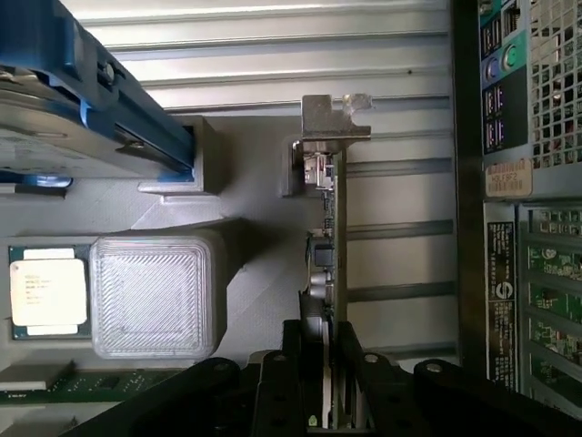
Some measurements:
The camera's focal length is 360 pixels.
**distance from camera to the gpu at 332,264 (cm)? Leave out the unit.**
14.4

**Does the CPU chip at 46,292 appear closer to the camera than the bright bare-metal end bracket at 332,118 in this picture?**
No.

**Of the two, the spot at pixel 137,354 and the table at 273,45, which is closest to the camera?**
spot at pixel 137,354

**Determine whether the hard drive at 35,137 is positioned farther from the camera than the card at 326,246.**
No.

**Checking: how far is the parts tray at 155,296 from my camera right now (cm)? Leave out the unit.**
7.8

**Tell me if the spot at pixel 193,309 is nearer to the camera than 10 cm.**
Yes.

